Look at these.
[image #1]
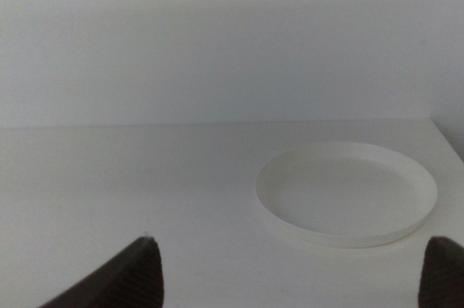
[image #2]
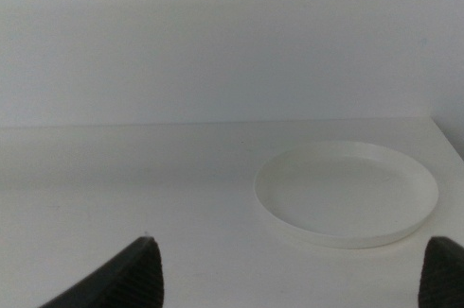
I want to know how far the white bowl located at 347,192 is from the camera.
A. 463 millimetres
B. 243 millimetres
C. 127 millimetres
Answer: A
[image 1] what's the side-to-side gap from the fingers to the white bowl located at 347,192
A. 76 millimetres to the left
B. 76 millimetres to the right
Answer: B
